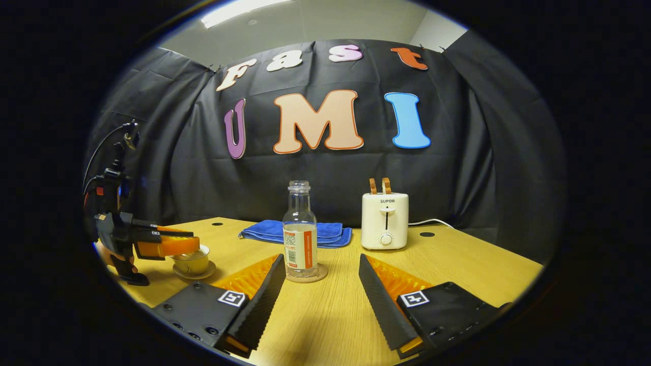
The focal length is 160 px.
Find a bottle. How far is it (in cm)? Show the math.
Position in the image: (299, 219)
Endpoints: (283, 229), (316, 228)
Size in the image = √((316 - 283)² + (229 - 228)²) = 33 px
Physical size ≈ 5.4 cm
Distance = focal length · physical size / size in the image = 160 · 5.4 / 33 = 26.2 cm
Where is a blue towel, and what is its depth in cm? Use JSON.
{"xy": [333, 235], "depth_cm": 47.2}
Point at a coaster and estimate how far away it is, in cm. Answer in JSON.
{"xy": [303, 280], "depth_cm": 24.2}
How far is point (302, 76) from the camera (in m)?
0.624
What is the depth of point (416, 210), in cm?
56.8
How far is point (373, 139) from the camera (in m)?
0.580
